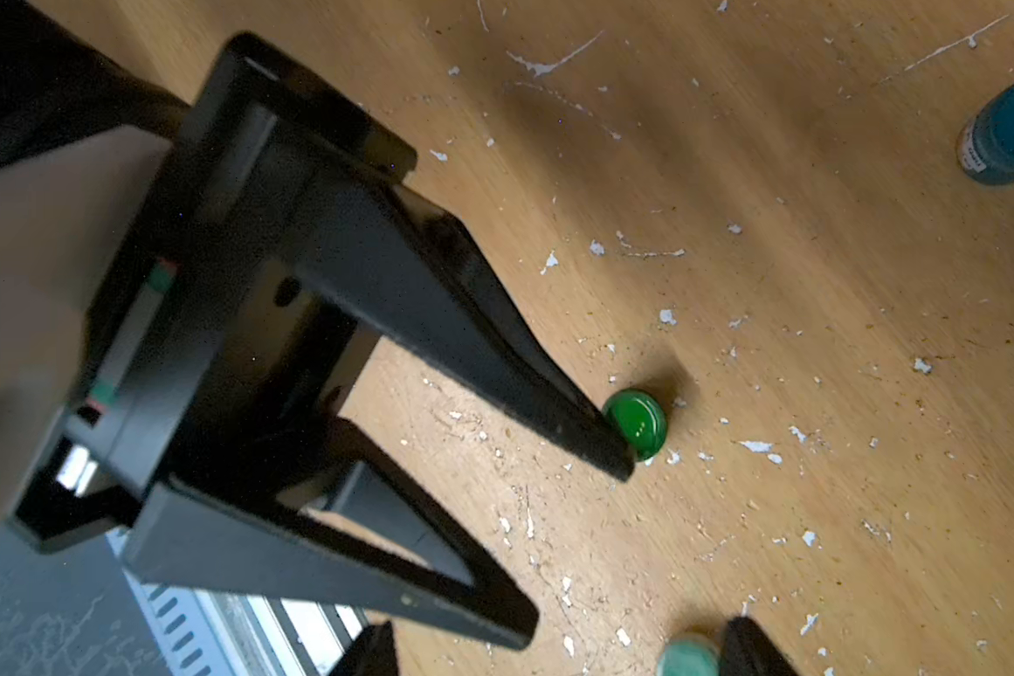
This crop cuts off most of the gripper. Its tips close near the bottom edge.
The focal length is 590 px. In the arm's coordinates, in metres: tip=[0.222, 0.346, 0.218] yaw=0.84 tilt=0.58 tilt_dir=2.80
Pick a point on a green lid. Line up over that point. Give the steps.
Green lid: pixel (633, 409)
Where the gripper would land: (646, 455)
Error right in the picture ~ -0.004 m
Error up in the picture ~ 0.024 m
Picture right, in the arm's axes = (cos(yaw), sin(yaw)) = (cos(0.84), sin(0.84)) = (0.667, 0.745)
Picture up, in the arm's axes = (-sin(yaw), cos(yaw)) = (-0.745, 0.667)
Move = error right * picture right + error up * picture up = -0.004 * (0.667, 0.745) + 0.024 * (-0.745, 0.667) = (-0.021, 0.013) m
Target = tip + move = (0.222, 0.346) + (-0.021, 0.013) = (0.201, 0.359) m
Length of the move = sqrt((-0.021)**2 + 0.013**2) = 0.025 m
Lined up to begin with (within 0.02 m)? 0.025 >= 0.02, so no
